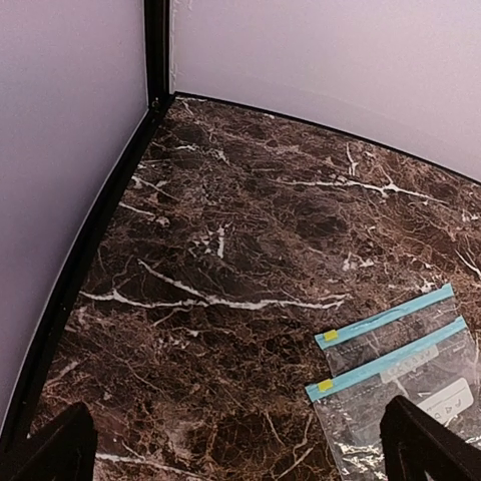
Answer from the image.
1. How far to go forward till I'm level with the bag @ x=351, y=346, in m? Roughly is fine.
Around 0.20 metres to go.
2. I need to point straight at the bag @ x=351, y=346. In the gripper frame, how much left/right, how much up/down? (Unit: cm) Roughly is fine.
It's 12 centimetres right and 15 centimetres down.
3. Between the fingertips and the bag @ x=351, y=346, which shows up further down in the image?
The fingertips are further down in the image.
